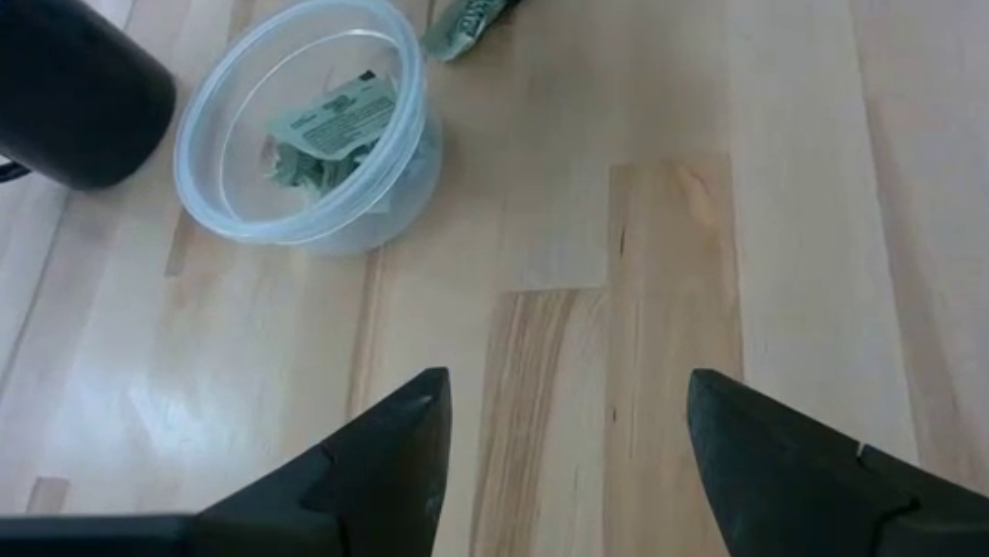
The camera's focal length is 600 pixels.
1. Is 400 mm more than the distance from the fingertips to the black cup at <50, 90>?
Yes.
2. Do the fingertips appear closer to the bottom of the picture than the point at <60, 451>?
No.
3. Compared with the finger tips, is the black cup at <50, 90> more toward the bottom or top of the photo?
Top.
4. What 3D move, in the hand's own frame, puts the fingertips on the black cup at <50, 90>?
229 mm left, 50 mm up and 191 mm forward.
